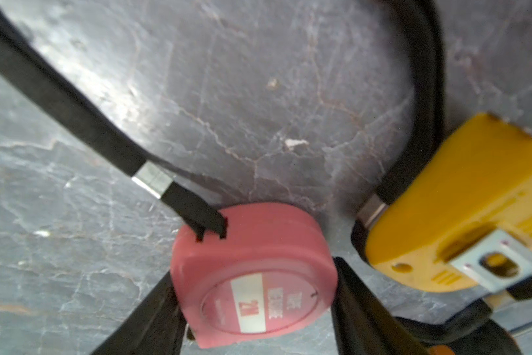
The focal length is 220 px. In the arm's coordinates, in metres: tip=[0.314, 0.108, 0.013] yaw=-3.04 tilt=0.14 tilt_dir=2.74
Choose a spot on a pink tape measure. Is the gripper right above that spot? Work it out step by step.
Pink tape measure: pixel (247, 244)
Where the gripper would land: (259, 279)
Error right in the picture ≈ -0.006 m
Error up in the picture ≈ 0.035 m
Picture right, in the arm's axes = (cos(yaw), sin(yaw)) = (cos(-3.04), sin(-3.04)) = (-0.995, -0.101)
Picture up, in the arm's axes = (-sin(yaw), cos(yaw)) = (0.101, -0.995)
Move = error right × picture right + error up × picture up = -0.006 × (-0.995, -0.101) + 0.035 × (0.101, -0.995) = (0.010, -0.034) m
New position = tip + move = (0.314, 0.108) + (0.010, -0.034) = (0.324, 0.074) m
Distance to move = √(0.010² + (-0.034)²) = 0.035 m
Lined up (within 0.02 m)? 0.035 ≥ 0.02, so no
